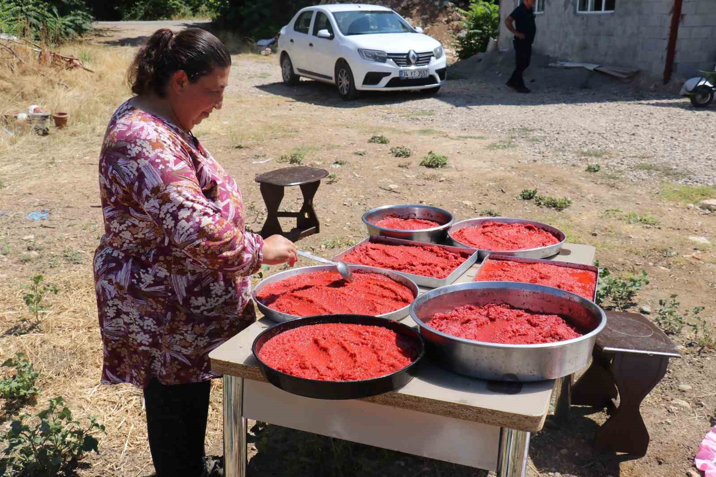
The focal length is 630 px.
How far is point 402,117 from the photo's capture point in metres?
11.0

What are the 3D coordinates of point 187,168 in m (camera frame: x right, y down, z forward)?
(-0.53, -0.22, 1.96)

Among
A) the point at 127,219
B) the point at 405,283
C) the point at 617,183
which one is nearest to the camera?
the point at 127,219

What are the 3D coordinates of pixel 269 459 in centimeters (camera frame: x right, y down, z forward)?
(-43, 107, 307)

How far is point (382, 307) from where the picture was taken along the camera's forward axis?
2.30 m

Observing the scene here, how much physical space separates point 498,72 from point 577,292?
1446 cm

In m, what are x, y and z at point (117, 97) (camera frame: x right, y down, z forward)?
(-4.37, -2.57, 11.47)

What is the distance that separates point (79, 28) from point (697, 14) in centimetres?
1961

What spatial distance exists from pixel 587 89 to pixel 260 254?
1303 cm

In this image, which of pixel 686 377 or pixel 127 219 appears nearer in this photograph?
pixel 127 219

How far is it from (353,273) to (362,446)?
1.02 meters

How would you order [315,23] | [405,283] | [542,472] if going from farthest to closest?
[315,23] > [542,472] > [405,283]

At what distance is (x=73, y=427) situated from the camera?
10.0ft

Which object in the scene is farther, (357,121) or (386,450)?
(357,121)

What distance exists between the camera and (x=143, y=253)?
2.16 metres

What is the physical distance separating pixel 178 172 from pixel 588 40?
48.7 ft

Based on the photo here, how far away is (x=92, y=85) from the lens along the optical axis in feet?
38.2

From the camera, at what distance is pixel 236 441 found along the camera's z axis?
2174 millimetres

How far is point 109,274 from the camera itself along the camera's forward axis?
217cm

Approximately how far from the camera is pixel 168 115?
210cm

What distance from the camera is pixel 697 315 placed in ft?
14.1

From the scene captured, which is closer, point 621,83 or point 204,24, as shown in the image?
point 621,83

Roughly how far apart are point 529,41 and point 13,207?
1051 centimetres
